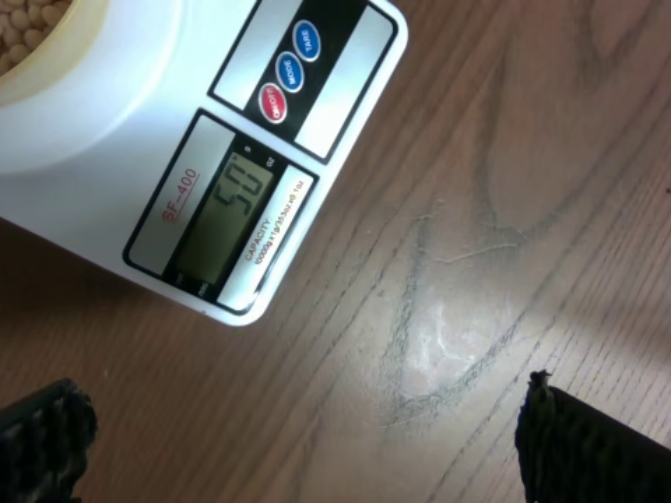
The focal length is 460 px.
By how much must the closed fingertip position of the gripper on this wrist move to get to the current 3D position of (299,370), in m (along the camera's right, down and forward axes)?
(-0.011, 0.022, 0.117)

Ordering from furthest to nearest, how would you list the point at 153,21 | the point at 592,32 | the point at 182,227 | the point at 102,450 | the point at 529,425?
1. the point at 592,32
2. the point at 102,450
3. the point at 182,227
4. the point at 153,21
5. the point at 529,425

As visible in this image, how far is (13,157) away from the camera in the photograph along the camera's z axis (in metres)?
0.149

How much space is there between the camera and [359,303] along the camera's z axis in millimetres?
216

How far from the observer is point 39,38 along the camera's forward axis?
6.73 inches

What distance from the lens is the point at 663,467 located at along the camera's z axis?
0.065 metres

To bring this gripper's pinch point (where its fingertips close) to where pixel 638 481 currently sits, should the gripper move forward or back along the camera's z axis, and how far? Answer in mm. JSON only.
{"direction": "back", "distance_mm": 27}

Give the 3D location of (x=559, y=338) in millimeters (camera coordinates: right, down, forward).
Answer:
(114, 44, 236)

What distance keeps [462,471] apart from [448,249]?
0.113 meters

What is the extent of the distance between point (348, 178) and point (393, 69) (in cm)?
5.0

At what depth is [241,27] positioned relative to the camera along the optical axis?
6.88 inches

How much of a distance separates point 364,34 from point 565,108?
0.360 feet

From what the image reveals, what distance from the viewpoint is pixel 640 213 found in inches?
9.42

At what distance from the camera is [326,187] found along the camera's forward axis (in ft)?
0.634

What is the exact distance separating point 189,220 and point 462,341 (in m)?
0.141

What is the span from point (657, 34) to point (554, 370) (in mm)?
176

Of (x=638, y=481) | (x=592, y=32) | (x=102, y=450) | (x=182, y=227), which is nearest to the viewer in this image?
(x=638, y=481)

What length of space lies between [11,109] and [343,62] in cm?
12.3

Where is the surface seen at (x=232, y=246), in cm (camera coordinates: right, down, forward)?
(-4.2, -0.2, 18.5)

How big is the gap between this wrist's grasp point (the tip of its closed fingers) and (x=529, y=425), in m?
0.048

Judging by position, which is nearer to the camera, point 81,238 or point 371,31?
point 81,238

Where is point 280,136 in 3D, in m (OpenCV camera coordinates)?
(-0.023, -0.047, 0.184)

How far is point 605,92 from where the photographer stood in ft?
0.757

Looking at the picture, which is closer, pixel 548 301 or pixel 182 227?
pixel 182 227

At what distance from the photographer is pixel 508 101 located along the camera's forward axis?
0.222 metres

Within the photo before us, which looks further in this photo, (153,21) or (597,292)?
(597,292)

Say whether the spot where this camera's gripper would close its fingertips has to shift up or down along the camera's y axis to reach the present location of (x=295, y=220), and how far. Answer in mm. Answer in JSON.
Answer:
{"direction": "up", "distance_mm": 47}
